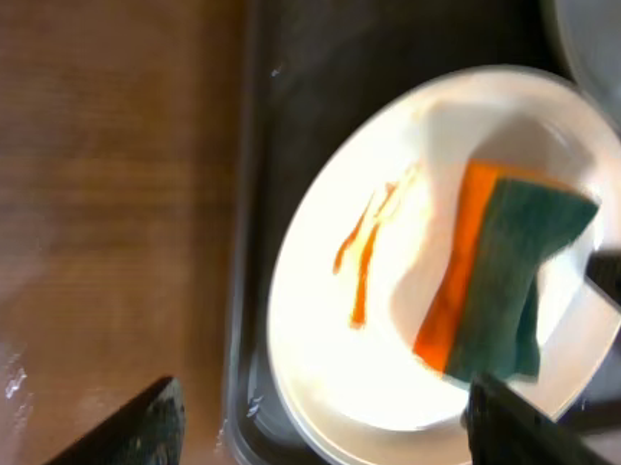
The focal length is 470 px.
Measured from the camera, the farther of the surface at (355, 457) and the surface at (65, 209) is the surface at (355, 457).
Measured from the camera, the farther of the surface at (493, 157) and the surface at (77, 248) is the surface at (493, 157).
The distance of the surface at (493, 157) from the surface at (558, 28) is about 5.8 cm.
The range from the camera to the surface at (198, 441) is 20.4 cm.
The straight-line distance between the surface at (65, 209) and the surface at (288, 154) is 8.2 cm.
